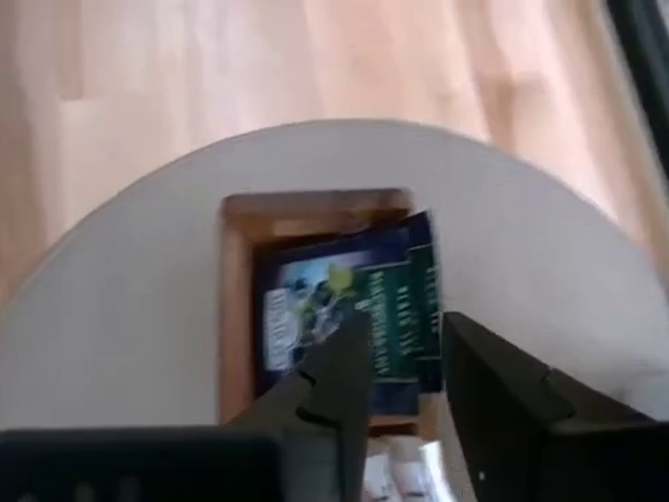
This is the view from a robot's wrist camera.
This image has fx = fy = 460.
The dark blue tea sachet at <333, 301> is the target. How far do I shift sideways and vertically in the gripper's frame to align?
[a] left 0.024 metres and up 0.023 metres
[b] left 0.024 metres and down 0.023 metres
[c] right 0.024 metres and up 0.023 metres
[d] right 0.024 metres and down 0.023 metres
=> b
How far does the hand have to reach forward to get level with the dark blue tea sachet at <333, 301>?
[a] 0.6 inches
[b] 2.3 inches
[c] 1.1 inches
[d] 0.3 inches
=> b
